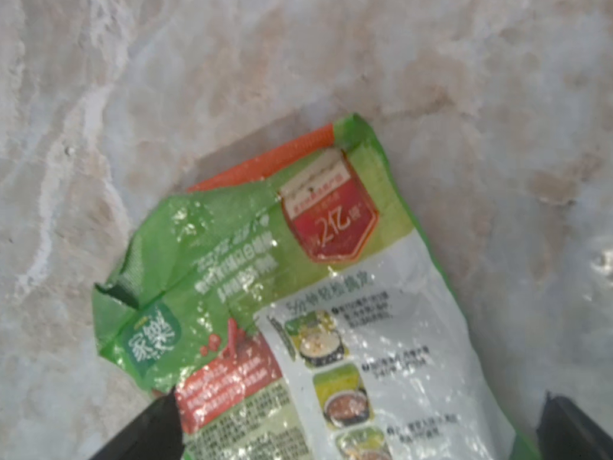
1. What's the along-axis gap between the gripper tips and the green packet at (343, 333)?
Depth-wise, along the approach, the green packet at (343, 333) lies in front of the fingers by 0.8in.
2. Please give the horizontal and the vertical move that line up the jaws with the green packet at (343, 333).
Aiming the tool tip at the green packet at (343, 333) without moving forward requires 0.2in to the left and 0.2in up.
